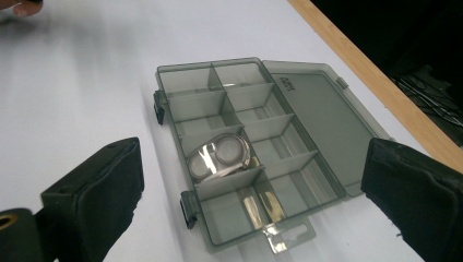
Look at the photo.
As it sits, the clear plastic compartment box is 4 cm tall.
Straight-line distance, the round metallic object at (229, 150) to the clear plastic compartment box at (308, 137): 9 cm.
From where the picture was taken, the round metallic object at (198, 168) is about 21 cm away.
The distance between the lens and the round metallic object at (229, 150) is 22 cm.
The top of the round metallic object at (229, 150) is 4 cm above the table.
